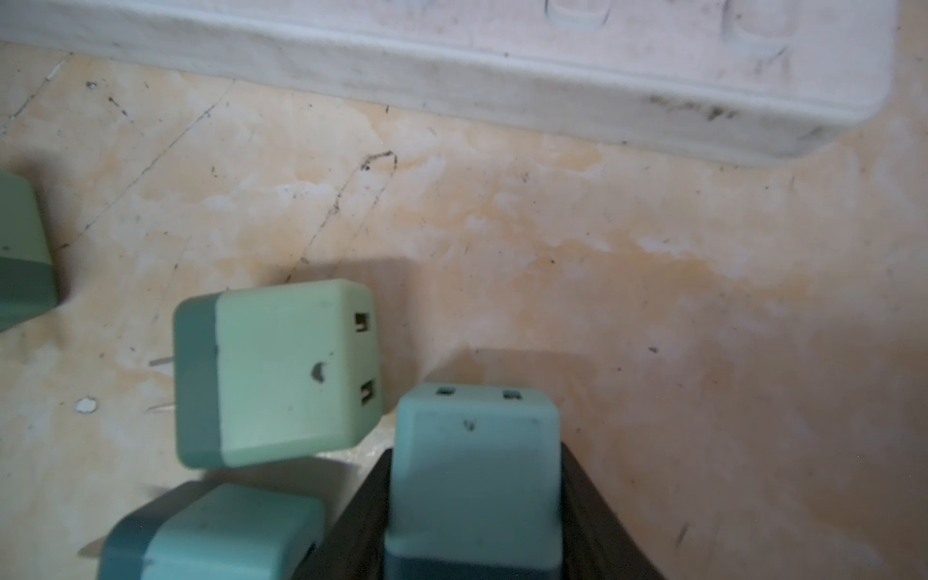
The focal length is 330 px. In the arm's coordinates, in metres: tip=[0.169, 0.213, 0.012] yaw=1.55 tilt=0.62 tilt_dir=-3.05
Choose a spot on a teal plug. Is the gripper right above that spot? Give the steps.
Teal plug: at (474, 477)
Spot straight below the gripper: (466, 468)
Offset right in the image ≈ 0.004 m
Offset up in the image ≈ 0.006 m, after correcting for the viewing angle (in raw pixels, the point is below the landing spot)
Image right, in the arm's axes = (cos(yaw), sin(yaw)) = (cos(1.55), sin(1.55)) = (0.021, 1.000)
Image up, in the arm's axes = (-sin(yaw), cos(yaw)) = (-1.000, 0.021)
Move = offset right × image right + offset up × image up = 0.004 × (0.021, 1.000) + 0.006 × (-1.000, 0.021) = (-0.006, 0.004) m
New position = tip + move = (0.169, 0.213) + (-0.006, 0.004) = (0.163, 0.217) m
Length of the move = √((-0.006)² + 0.004²) = 0.007 m
Lined up (within 0.02 m)? 0.007 < 0.02, so yes
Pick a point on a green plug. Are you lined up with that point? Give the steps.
Green plug: at (276, 371)
Spot straight below the gripper: (466, 468)
Offset right in the image ≈ -0.044 m
Offset up in the image ≈ 0.028 m
Image right, in the arm's axes = (cos(yaw), sin(yaw)) = (cos(1.55), sin(1.55)) = (0.021, 1.000)
Image up, in the arm's axes = (-sin(yaw), cos(yaw)) = (-1.000, 0.021)
Move = offset right × image right + offset up × image up = -0.044 × (0.021, 1.000) + 0.028 × (-1.000, 0.021) = (-0.029, -0.043) m
New position = tip + move = (0.169, 0.213) + (-0.029, -0.043) = (0.140, 0.170) m
Length of the move = √((-0.029)² + (-0.043)²) = 0.052 m
Lined up (within 0.02 m)? 0.052 ≥ 0.02, so no
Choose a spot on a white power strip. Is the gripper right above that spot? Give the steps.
White power strip: at (452, 65)
Spot straight below the gripper: (466, 468)
Offset right in the image ≈ -0.001 m
Offset up in the image ≈ 0.100 m
Image right, in the arm's axes = (cos(yaw), sin(yaw)) = (cos(1.55), sin(1.55)) = (0.021, 1.000)
Image up, in the arm's axes = (-sin(yaw), cos(yaw)) = (-1.000, 0.021)
Move = offset right × image right + offset up × image up = -0.001 × (0.021, 1.000) + 0.100 × (-1.000, 0.021) = (-0.100, 0.001) m
New position = tip + move = (0.169, 0.213) + (-0.100, 0.001) = (0.069, 0.214) m
Length of the move = √((-0.100)² + 0.001²) = 0.100 m
Lined up (within 0.02 m)? 0.100 ≥ 0.02, so no
